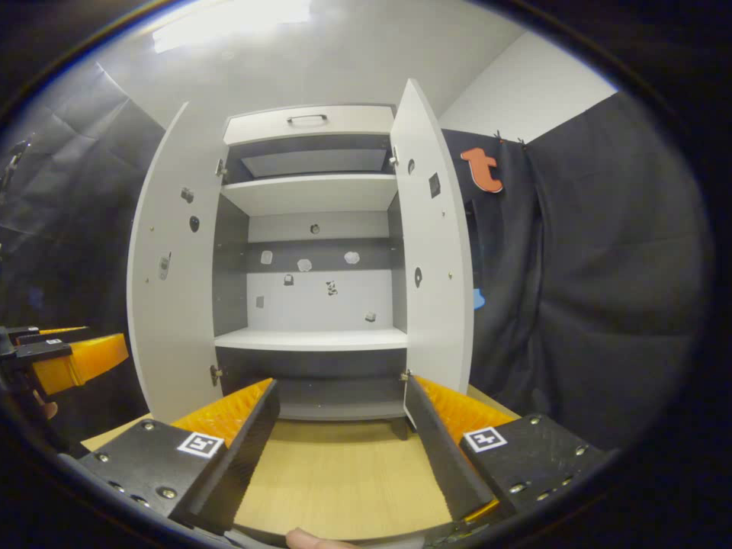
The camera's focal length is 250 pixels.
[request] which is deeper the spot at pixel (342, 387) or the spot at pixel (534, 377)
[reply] That would be the spot at pixel (534, 377).
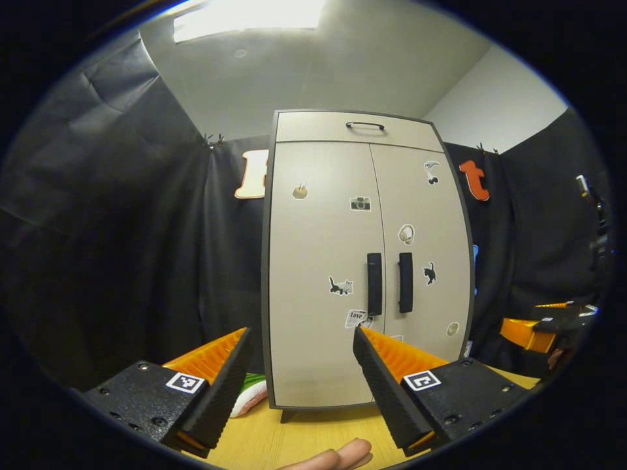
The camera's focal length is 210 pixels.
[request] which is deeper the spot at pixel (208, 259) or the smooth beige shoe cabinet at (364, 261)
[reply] That would be the spot at pixel (208, 259).
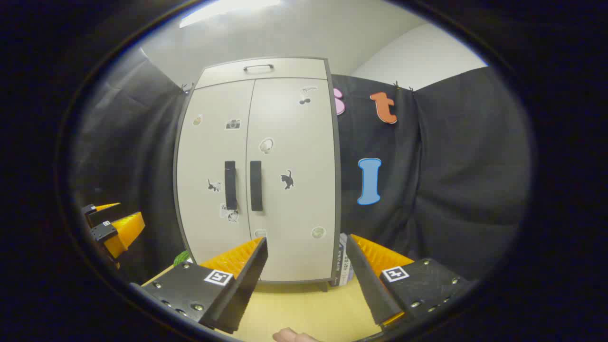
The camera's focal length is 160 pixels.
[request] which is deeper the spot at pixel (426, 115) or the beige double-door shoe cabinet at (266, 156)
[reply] That would be the spot at pixel (426, 115).
